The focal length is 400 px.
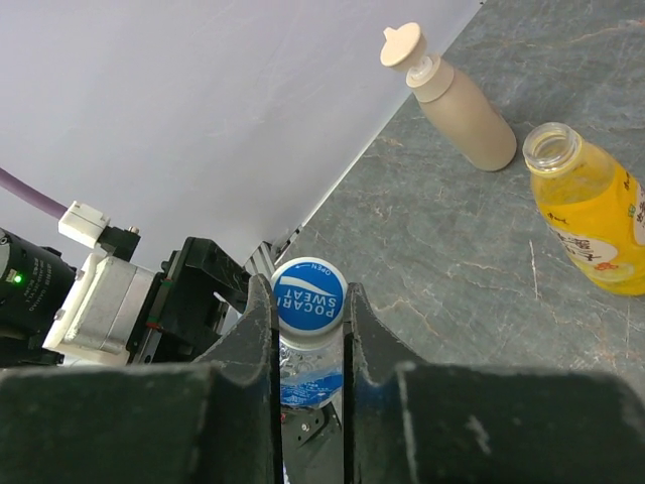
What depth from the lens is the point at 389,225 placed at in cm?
59.6

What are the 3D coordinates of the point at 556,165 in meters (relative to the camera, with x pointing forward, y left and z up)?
(0.229, -0.138, 0.045)

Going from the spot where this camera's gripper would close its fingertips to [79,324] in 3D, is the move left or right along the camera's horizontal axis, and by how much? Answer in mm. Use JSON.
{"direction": "left", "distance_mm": 103}

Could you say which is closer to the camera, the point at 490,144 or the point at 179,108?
the point at 490,144

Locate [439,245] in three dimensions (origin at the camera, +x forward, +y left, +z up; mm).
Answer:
(516, -156, -3)

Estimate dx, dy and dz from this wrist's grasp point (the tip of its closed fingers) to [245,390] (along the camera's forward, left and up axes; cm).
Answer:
(-11.6, 0.4, 0.5)

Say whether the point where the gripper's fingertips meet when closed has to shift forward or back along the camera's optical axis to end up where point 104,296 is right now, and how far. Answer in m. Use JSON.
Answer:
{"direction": "forward", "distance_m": 0.029}

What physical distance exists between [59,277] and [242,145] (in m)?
0.497

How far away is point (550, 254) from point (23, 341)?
1.538 ft

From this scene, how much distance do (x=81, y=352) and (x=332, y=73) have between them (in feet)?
2.021

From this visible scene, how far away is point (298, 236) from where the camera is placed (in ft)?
2.479

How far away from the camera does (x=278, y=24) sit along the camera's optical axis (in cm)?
60.6

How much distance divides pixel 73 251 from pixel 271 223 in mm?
368

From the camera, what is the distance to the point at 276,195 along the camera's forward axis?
2.574 ft

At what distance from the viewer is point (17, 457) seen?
0.098 feet

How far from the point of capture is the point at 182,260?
0.249m

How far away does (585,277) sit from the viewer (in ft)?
1.250

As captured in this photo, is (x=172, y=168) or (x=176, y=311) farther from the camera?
(x=172, y=168)

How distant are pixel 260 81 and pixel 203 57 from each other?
9.5 centimetres

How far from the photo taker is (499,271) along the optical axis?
1.462 ft

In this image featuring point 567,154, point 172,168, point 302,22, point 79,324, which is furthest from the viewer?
point 172,168

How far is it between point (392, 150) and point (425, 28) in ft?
0.768

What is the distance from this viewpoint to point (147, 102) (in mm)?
609

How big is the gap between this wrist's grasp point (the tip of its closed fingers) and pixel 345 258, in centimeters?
49.3

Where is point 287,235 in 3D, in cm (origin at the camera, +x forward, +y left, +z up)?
(82.6, 6.9, 1.7)

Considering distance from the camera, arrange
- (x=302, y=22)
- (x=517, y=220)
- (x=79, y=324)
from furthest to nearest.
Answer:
(x=302, y=22), (x=517, y=220), (x=79, y=324)
